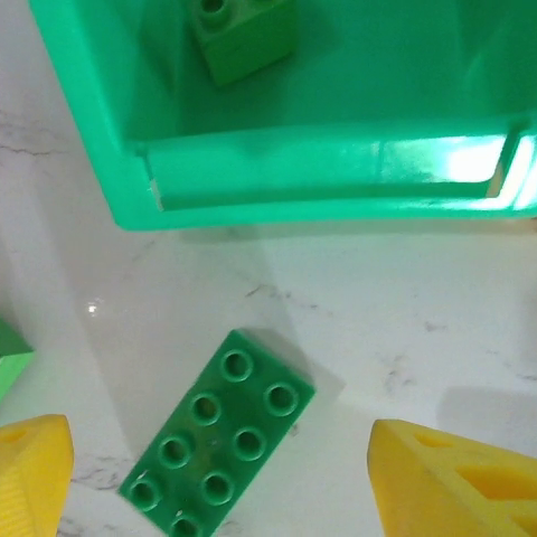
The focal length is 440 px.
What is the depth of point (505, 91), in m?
0.124
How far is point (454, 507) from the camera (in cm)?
6.1
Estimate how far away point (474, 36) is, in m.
0.141
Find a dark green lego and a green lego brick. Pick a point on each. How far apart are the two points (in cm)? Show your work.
Dark green lego: pixel (244, 36), depth: about 14.3 cm
Green lego brick: pixel (246, 399), depth: about 13.1 cm
Offset across the image: about 11.5 cm
Depth offset = 14.3 - 13.1 = 1.2 cm
Total distance = sqrt(offset across the image^2 + depth offset^2) = sqrt(11.5^2 + 1.2^2) = 11.6 cm
